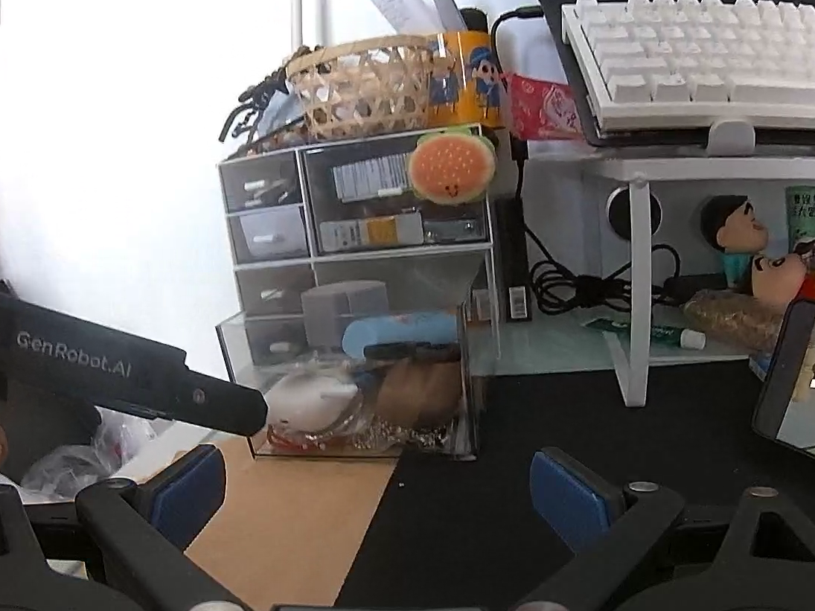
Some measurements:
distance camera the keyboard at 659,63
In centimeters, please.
Roughly 25.8 cm.
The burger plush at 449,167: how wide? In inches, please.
About 2.4 in across.
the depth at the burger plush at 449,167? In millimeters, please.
371 mm, roughly.
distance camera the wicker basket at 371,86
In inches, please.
Approximately 14.8 in.
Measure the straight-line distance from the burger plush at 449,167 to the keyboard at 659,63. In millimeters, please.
162 mm
